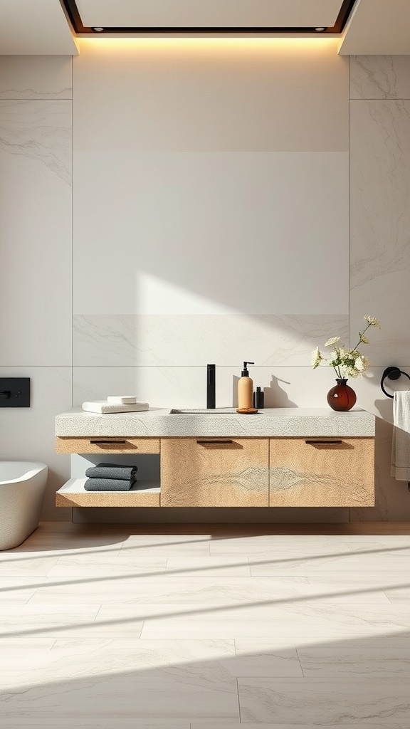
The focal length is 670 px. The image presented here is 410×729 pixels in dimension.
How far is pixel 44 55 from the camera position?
379 centimetres

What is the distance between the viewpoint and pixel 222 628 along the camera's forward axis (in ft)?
7.93

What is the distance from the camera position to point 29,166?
3.80 metres

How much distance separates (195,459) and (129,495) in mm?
379

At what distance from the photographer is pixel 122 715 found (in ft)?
6.11

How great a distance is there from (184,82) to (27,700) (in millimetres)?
3193

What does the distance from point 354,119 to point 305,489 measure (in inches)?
82.2

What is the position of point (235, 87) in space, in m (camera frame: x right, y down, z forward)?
(0.18, -1.57, 3.79)

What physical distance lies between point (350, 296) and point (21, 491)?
2.07m

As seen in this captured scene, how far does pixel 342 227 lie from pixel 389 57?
998 mm

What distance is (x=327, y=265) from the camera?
3.81m

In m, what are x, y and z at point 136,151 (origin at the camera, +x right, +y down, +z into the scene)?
(-0.39, -1.21, 3.80)

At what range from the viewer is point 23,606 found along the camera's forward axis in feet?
8.61

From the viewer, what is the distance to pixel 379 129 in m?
3.80

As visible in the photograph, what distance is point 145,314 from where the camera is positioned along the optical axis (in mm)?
3818

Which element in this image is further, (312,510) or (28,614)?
(312,510)

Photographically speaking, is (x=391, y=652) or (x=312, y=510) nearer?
(x=391, y=652)

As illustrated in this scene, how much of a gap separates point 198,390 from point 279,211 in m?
1.12

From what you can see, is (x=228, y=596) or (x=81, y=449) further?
(x=81, y=449)

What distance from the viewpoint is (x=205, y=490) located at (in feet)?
11.1

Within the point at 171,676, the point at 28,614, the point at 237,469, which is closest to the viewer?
the point at 171,676

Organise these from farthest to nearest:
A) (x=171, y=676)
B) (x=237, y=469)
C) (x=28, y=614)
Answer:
(x=237, y=469)
(x=28, y=614)
(x=171, y=676)

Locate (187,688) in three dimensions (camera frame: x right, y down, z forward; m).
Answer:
(-0.05, 0.97, 2.00)
